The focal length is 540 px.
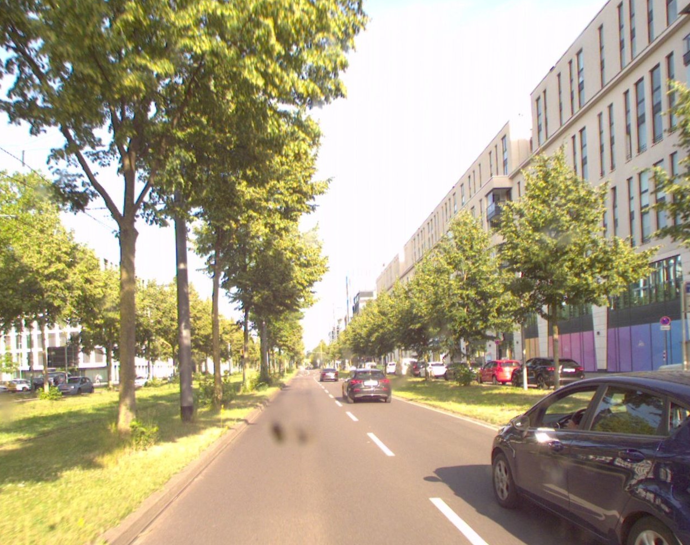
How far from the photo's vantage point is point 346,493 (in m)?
6.12

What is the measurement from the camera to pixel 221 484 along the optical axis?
6.58 metres

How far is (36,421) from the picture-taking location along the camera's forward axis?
14.8m

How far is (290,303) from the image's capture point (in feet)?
89.3

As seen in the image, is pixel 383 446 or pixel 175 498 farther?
pixel 383 446

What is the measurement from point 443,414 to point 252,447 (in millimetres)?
7715

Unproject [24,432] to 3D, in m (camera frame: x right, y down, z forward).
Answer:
(-7.95, 3.83, 12.15)

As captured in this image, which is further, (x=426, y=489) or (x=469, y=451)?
(x=469, y=451)

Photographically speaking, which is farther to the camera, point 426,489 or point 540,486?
point 426,489

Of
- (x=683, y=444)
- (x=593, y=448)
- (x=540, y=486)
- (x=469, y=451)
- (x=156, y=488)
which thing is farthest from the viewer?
(x=469, y=451)

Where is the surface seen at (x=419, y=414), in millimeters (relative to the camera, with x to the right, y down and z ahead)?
(2199, 4251, 16103)

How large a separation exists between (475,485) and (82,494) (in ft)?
15.5

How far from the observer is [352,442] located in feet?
33.5

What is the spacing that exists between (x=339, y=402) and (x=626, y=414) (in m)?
19.2

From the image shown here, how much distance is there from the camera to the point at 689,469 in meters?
3.05

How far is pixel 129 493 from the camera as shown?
5.40 m

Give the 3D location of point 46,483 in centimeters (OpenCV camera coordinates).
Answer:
(-394, 271, 641)

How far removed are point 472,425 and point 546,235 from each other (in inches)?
340

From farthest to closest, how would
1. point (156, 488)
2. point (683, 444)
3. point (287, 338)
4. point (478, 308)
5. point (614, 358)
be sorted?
point (287, 338)
point (614, 358)
point (478, 308)
point (156, 488)
point (683, 444)

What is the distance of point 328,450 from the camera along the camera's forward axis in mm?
9353

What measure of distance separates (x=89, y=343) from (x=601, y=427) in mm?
60737

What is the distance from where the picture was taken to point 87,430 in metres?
12.5

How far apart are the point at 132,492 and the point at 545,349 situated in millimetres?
49416
